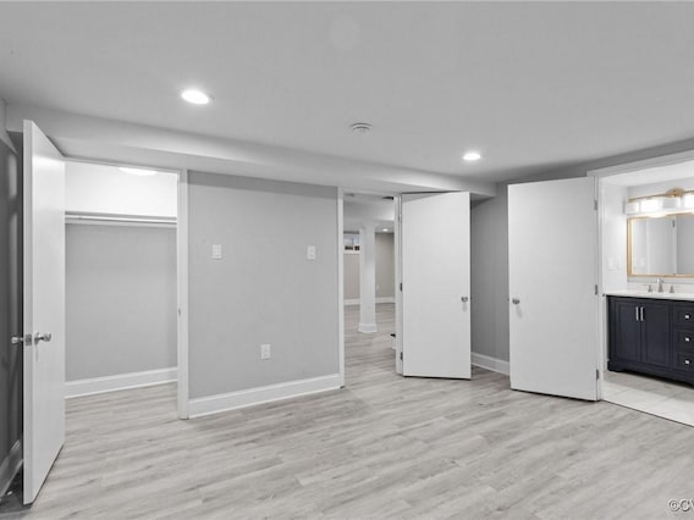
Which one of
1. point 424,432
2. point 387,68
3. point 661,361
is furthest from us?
point 661,361

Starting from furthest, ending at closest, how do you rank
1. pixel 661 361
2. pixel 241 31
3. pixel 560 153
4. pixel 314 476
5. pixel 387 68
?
1. pixel 661 361
2. pixel 560 153
3. pixel 314 476
4. pixel 387 68
5. pixel 241 31

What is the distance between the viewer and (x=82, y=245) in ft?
12.6

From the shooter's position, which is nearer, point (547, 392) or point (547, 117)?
point (547, 117)

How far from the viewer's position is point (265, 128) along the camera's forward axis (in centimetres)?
277

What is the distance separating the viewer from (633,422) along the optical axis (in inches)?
120

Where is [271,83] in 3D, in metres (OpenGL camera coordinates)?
(-0.40, 0.94, -2.09)

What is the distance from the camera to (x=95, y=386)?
3852 millimetres

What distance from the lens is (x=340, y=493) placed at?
6.99 feet

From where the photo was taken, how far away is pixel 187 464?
2471 mm

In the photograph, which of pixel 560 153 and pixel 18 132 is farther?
pixel 560 153

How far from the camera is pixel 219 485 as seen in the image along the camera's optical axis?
2.24 metres

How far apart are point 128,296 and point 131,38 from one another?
9.91ft

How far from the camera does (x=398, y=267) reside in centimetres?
442

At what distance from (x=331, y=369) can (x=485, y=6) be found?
3314 mm

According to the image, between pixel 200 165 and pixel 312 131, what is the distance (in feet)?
3.19

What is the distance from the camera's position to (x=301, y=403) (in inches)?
139

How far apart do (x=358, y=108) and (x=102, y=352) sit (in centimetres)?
346

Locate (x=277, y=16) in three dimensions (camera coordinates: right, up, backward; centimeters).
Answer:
(-27, 95, -152)

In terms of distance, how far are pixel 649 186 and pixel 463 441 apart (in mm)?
4156

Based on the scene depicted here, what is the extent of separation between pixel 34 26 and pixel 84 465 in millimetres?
2413

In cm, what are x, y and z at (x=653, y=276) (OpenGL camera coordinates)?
(375, -20, -472)

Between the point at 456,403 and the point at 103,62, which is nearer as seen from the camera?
the point at 103,62
